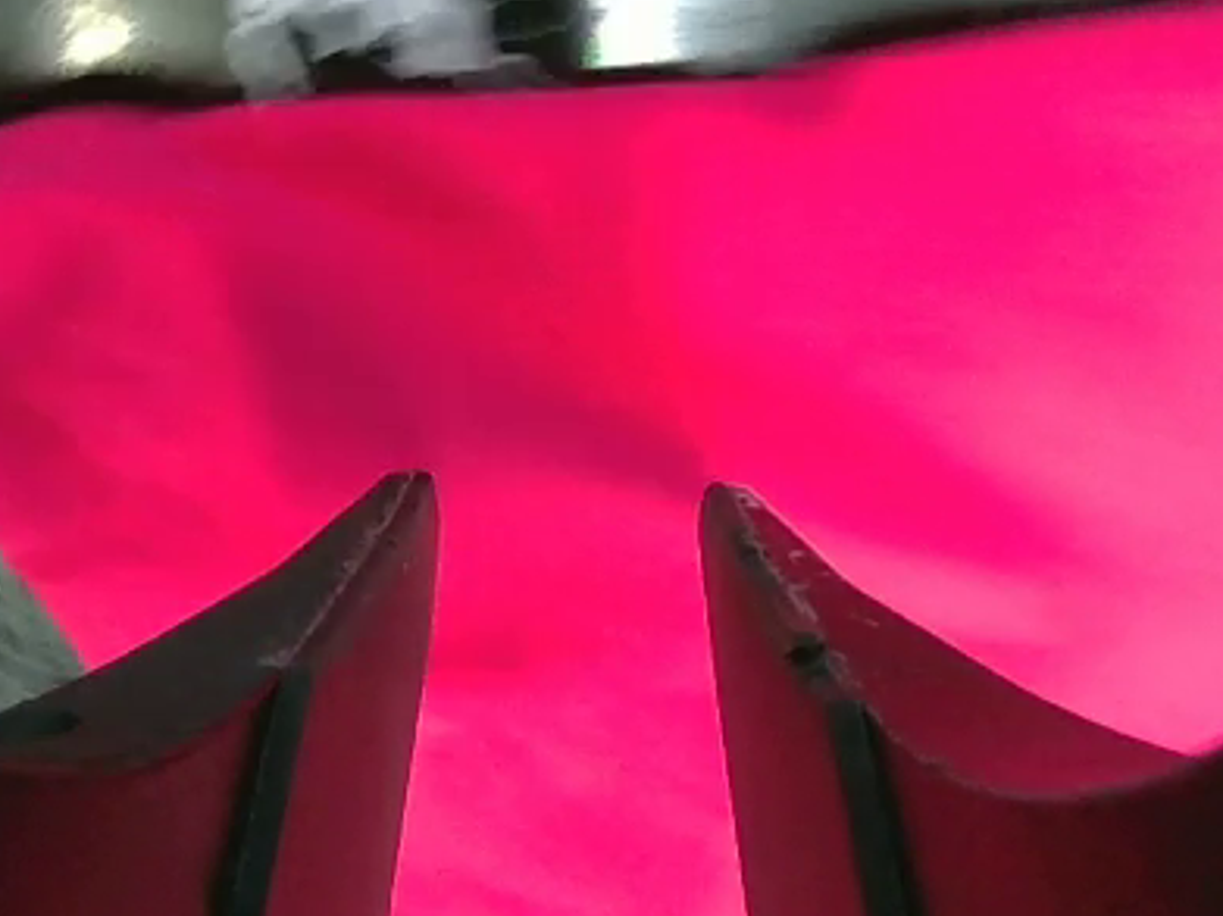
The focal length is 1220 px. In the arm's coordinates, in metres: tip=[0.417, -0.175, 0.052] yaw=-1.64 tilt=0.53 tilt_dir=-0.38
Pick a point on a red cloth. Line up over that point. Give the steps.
Red cloth: pixel (1146, 342)
Going straight down, the gripper lands at: (551, 473)
Error right in the image ~ 0.079 m
Error up in the image ~ 0.017 m
Image right, in the arm's axes = (cos(yaw), sin(yaw)) = (cos(-1.64), sin(-1.64)) = (-0.069, -0.998)
Image up, in the arm's axes = (-sin(yaw), cos(yaw)) = (0.998, -0.069)
Move = error right * image right + error up * image up = 0.079 * (-0.069, -0.998) + 0.017 * (0.998, -0.069) = (0.012, -0.080) m
Goal = tip + move = (0.417, -0.175) + (0.012, -0.080) = (0.429, -0.255) m
Distance to move = sqrt(0.012**2 + (-0.080)**2) = 0.081 m
Lined up before the move (within 0.02 m)? 0.081 >= 0.02, so no
